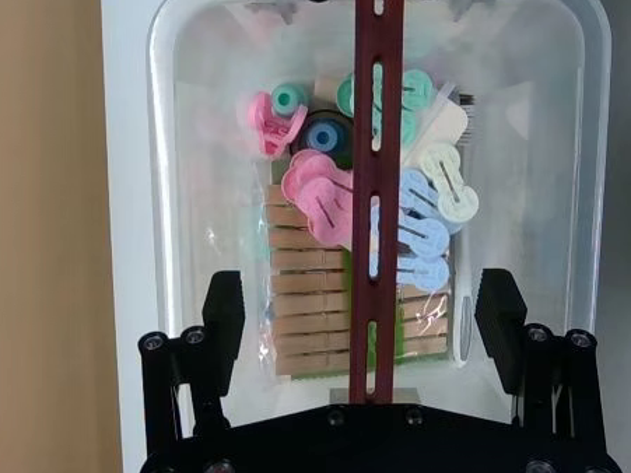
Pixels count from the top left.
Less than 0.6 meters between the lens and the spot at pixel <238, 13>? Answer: yes
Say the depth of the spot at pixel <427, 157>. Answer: 0.357 meters
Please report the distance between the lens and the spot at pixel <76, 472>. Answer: 0.489 meters
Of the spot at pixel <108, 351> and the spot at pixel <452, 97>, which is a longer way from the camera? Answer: the spot at pixel <108, 351>
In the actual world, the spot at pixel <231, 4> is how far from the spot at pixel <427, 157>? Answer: 0.168 meters
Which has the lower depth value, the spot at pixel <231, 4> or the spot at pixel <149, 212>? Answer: the spot at pixel <231, 4>
